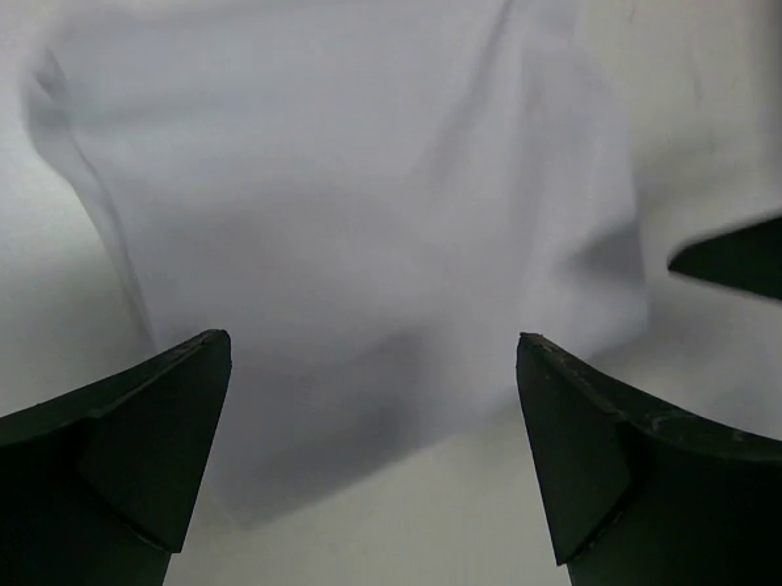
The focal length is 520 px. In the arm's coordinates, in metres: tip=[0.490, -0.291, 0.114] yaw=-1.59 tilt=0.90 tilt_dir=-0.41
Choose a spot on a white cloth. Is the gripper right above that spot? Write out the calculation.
White cloth: at (362, 178)
Going straight down, the gripper lands at: (291, 308)
Gap right in the picture ≈ 0.033 m
Gap up in the picture ≈ 0.059 m
Picture right, in the arm's axes = (cos(yaw), sin(yaw)) = (cos(-1.59), sin(-1.59)) = (-0.019, -1.000)
Picture up, in the arm's axes = (-sin(yaw), cos(yaw)) = (1.000, -0.019)
Move = gap right * picture right + gap up * picture up = 0.033 * (-0.019, -1.000) + 0.059 * (1.000, -0.019) = (0.058, -0.034) m
New position = tip + move = (0.490, -0.291) + (0.058, -0.034) = (0.548, -0.325) m
Length of the move = sqrt(0.058^2 + (-0.034)^2) = 0.067 m
Lined up (within 0.02 m)? 0.067 >= 0.02, so no
